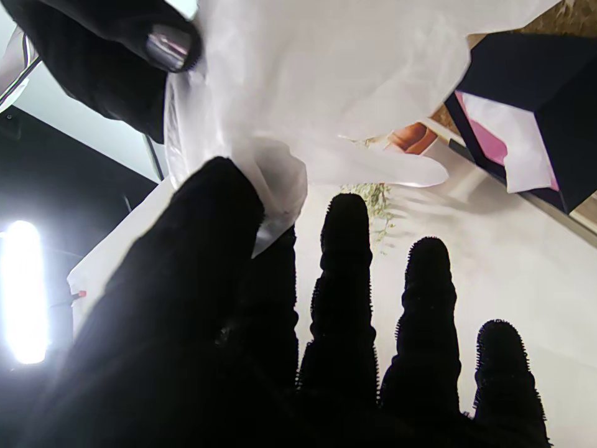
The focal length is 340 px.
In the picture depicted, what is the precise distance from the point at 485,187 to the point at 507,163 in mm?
334

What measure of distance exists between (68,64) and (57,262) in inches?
114.72

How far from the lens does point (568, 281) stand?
0.485m

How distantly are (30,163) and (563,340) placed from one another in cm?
325.7

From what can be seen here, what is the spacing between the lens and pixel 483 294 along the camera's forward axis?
0.547 m

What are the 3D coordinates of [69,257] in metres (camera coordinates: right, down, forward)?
(-1.703, 0.250, 2.629)

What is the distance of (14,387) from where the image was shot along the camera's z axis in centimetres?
193.8

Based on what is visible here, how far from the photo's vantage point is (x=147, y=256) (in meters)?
0.069

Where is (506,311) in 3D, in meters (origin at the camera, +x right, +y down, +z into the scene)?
(0.332, 0.140, 0.518)

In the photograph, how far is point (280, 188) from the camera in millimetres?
110

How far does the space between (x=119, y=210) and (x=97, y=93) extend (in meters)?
3.140

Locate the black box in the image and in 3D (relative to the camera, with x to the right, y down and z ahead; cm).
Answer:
(564, 112), at (19.2, -8.1, 23.4)

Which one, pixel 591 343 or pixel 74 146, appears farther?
pixel 74 146

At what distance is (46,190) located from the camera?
8.725 feet

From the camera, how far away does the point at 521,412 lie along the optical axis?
100 mm

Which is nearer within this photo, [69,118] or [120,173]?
[69,118]

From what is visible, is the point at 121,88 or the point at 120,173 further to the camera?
the point at 120,173

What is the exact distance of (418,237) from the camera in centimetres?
65.1
